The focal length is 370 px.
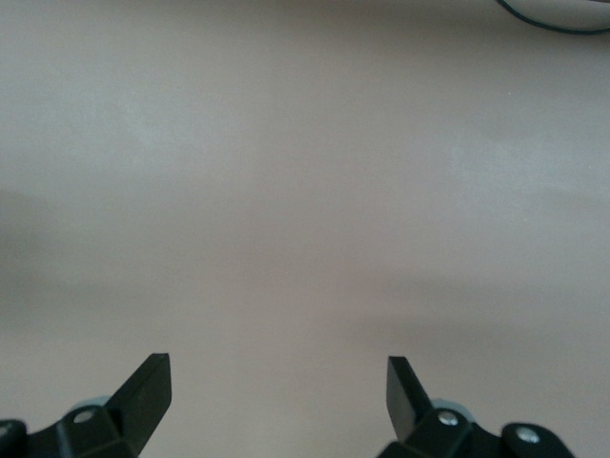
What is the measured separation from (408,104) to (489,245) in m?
0.251

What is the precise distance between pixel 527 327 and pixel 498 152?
11.16 inches

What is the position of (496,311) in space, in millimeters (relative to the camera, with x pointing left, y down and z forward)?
(-300, 129, 583)

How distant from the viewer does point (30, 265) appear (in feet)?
1.837

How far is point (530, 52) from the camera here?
54.3cm

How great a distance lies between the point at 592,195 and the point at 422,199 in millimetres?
267

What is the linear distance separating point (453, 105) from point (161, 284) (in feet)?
1.705

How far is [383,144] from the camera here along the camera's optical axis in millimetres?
553

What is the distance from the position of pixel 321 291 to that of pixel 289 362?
12.5 cm

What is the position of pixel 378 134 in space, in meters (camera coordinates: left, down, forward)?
(-0.107, -0.144, 0.551)

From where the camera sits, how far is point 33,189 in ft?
1.800

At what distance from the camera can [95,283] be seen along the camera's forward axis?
1.853 ft

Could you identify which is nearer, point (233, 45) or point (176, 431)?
point (233, 45)

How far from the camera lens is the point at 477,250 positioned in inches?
22.54

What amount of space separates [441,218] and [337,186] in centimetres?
16.8

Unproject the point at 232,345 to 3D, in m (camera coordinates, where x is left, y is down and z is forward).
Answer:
(0.119, 0.182, 0.580)

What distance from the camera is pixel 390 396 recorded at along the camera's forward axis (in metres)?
0.142

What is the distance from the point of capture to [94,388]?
58.1cm

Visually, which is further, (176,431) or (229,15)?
(176,431)

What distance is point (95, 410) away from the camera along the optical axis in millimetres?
112
